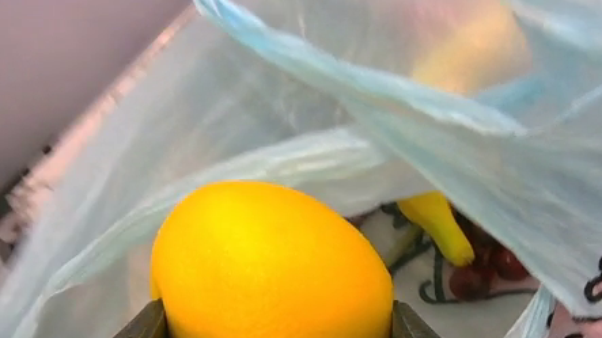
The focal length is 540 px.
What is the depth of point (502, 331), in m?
0.258
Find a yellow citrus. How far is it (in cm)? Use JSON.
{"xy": [275, 310], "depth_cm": 11.8}
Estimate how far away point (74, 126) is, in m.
0.501
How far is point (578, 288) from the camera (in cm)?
16.9
